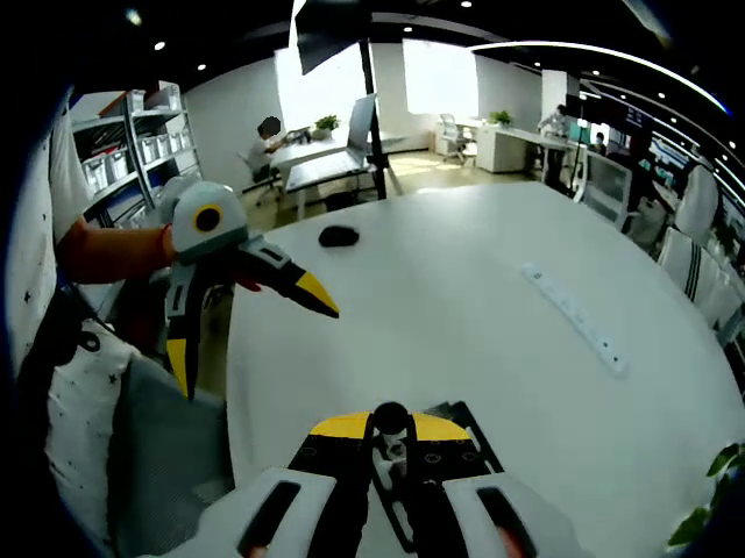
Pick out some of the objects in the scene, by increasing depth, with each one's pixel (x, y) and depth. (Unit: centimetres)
1. black computer mouse: [332, 236]; 55.0 cm
2. computer monitor: [360, 122]; 69.8 cm
3. green potted plant: [325, 126]; 236.2 cm
4. green potted plant: [502, 117]; 287.1 cm
5. white office chair: [271, 184]; 313.3 cm
6. white office chair: [459, 144]; 347.2 cm

